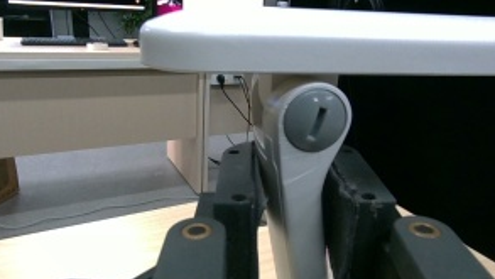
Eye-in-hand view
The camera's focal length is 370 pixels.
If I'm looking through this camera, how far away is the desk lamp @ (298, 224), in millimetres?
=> 88 mm
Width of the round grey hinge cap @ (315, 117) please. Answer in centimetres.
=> 1.4 cm
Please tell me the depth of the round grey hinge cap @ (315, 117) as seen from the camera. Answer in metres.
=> 0.077 m
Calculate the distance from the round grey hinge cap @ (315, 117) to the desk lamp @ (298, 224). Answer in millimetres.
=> 27 mm
